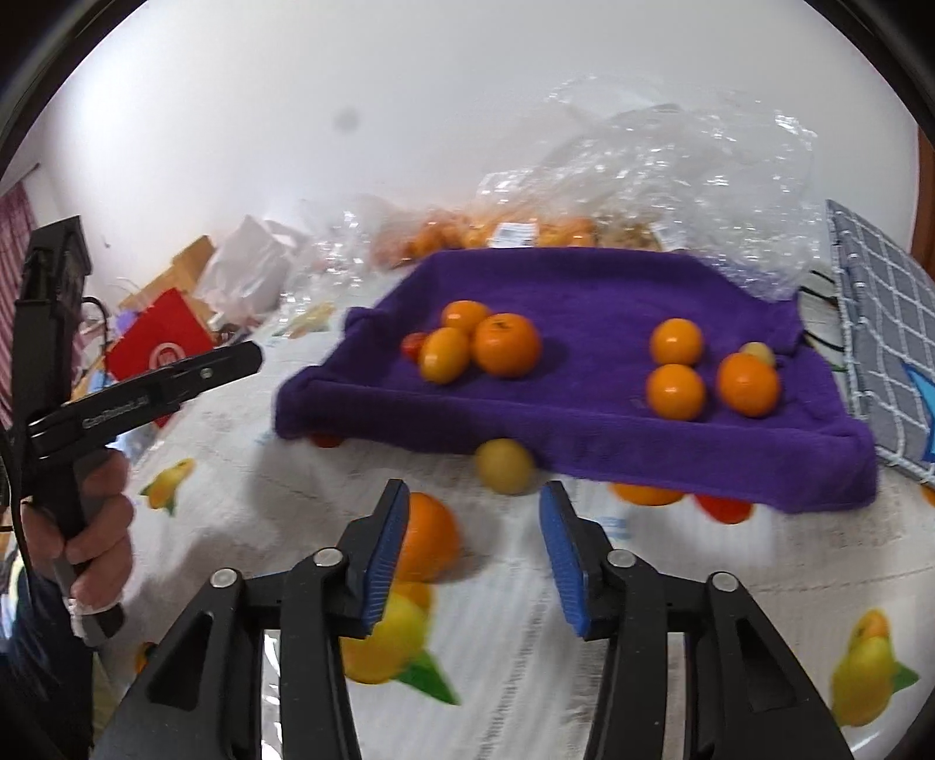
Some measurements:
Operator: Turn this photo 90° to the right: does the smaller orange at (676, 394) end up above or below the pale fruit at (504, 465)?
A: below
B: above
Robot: A
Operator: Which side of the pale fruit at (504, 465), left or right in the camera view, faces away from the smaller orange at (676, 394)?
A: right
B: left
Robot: B
